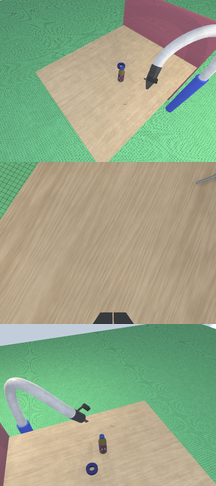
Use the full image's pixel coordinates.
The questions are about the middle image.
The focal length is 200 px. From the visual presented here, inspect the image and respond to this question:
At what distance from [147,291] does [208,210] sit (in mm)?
109

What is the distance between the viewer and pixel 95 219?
0.21 metres

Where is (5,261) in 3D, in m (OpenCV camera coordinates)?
(-0.100, 0.018, 0.194)

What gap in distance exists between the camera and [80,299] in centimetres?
18.6

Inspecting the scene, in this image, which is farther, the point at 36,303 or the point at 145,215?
the point at 145,215

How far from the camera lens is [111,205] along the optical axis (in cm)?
21.2

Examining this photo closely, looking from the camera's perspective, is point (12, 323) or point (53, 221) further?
point (53, 221)

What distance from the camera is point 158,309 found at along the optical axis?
185mm

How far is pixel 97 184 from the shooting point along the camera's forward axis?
21.8 centimetres

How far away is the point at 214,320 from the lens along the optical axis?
0.602 ft

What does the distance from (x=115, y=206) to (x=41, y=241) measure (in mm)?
84

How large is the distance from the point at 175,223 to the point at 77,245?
104 mm

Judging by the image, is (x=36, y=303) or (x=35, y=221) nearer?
(x=36, y=303)

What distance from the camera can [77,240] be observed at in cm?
20.1

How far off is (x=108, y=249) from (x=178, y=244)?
71mm

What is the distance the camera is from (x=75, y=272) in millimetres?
192

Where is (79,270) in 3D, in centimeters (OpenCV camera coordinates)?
(-2.8, 2.6, 19.3)
